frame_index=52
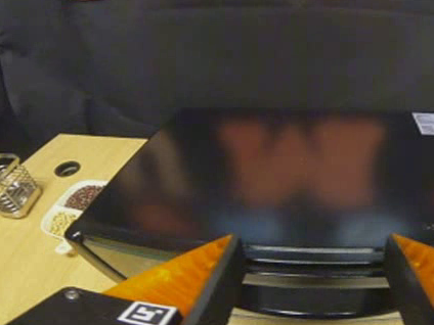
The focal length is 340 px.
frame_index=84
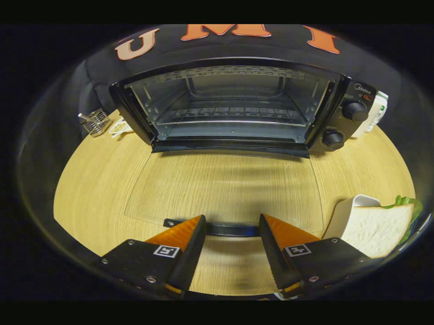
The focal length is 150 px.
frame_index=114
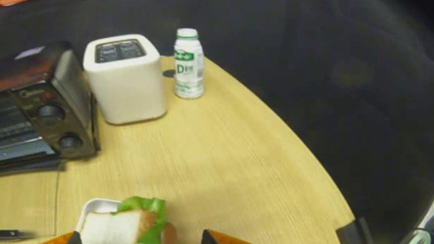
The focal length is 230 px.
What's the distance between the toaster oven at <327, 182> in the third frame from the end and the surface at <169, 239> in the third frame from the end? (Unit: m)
0.106

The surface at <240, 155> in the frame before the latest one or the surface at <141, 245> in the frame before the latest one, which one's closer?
surface at <141, 245> in the frame before the latest one

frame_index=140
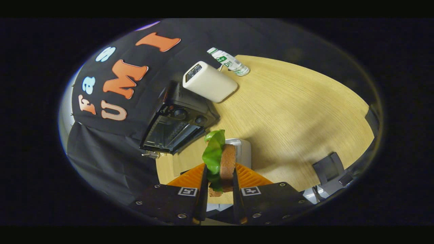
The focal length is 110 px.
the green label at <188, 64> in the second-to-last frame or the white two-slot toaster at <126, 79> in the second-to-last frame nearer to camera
white two-slot toaster

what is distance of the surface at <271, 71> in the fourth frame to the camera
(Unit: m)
0.291

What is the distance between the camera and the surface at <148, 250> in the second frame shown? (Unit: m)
0.068

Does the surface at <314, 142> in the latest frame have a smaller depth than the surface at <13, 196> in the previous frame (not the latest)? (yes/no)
Yes

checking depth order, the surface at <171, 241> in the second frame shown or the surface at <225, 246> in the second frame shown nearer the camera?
surface at <171, 241> in the second frame shown

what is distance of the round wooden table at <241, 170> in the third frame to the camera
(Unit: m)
0.351

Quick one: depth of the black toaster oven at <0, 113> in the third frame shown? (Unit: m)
0.272

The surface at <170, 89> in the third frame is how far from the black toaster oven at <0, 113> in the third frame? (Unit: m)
0.344

